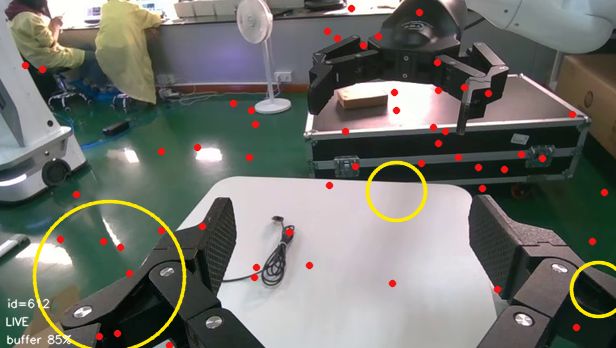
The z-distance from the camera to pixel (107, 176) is 2.30 m.
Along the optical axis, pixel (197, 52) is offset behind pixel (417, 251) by 2.77 m.
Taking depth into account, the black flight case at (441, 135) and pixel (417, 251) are 1.06 m apart.
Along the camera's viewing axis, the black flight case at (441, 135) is 1.69 m out.
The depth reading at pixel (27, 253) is 1.69 m.
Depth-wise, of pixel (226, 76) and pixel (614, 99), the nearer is pixel (614, 99).
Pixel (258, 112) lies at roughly 3.30 m from the camera.
